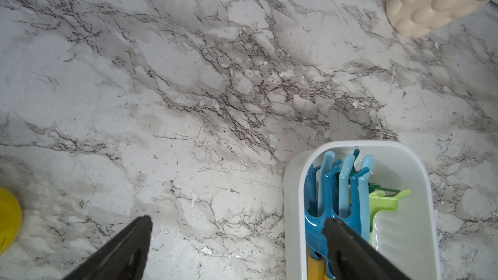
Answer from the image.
Prompt: quick check: the white storage box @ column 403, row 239 left or right of the tool tip
Response: right

Prompt: How far away does the white storage box sit from the point where this was shot?
Response: 23.0 cm

Prompt: wrist camera: gripper needs up or down to point at the white storage box?
Response: down

